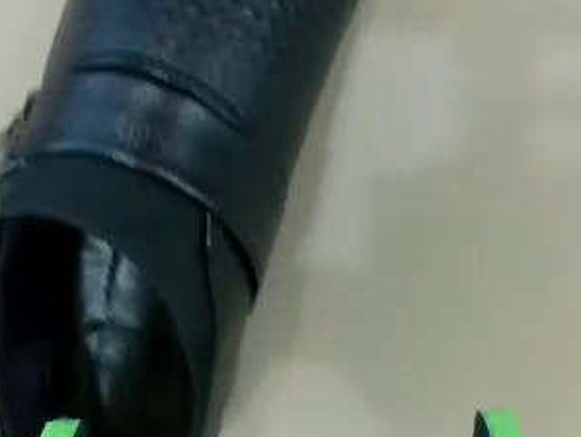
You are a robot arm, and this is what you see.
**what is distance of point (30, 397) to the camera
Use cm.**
About 18.9 centimetres from the camera.

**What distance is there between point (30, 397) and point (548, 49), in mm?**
It's about 190 millimetres.

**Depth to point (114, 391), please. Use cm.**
It's 19.7 centimetres away.

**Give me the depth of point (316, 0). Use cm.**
It's roughly 18.4 centimetres from the lens.

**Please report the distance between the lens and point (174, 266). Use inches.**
6.0 inches or so.

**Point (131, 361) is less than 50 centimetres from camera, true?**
yes

